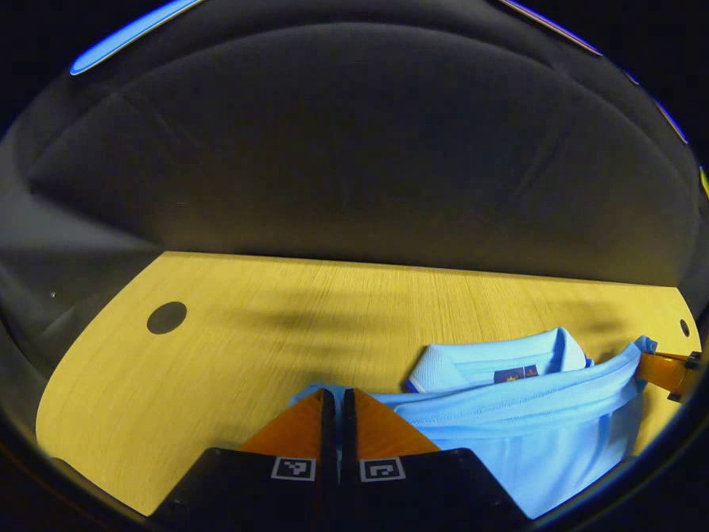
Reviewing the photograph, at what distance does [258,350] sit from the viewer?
190mm

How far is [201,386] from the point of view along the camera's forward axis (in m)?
0.154

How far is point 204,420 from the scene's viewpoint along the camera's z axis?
128 millimetres

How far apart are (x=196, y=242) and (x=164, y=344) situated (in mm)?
152

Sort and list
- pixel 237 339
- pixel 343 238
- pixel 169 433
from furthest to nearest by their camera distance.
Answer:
pixel 343 238
pixel 237 339
pixel 169 433

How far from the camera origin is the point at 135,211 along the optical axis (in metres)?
0.222

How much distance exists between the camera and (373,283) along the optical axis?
26.3 centimetres

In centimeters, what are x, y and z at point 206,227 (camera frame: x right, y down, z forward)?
(-16.4, -5.1, 24.7)

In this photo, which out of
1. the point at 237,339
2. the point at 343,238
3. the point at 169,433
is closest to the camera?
the point at 169,433

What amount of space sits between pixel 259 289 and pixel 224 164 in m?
0.150

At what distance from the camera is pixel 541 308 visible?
22.0 centimetres

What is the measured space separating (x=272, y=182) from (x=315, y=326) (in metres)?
0.145

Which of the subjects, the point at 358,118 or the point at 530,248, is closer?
the point at 358,118

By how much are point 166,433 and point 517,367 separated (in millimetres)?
284

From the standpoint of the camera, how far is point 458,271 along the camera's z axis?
0.899 ft

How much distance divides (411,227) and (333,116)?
0.125 metres

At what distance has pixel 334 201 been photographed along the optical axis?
8.03 inches

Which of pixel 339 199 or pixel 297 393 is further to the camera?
pixel 339 199

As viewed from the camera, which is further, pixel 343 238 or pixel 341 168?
pixel 343 238

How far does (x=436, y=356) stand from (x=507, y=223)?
0.478ft

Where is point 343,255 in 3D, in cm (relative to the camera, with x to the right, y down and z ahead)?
(-1.1, -1.3, 27.2)

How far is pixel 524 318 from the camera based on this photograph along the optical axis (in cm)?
21.1

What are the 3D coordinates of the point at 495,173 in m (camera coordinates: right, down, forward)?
(0.108, -0.080, 0.160)
